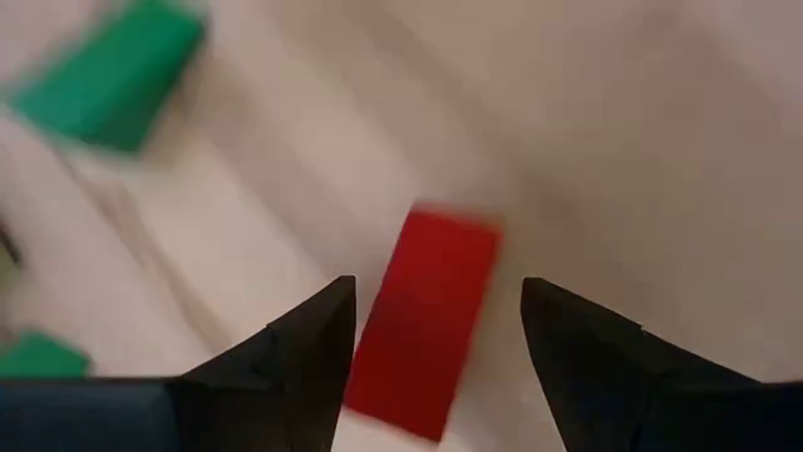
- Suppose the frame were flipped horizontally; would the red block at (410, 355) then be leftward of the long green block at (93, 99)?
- Yes
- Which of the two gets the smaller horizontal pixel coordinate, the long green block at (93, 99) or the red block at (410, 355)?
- The long green block
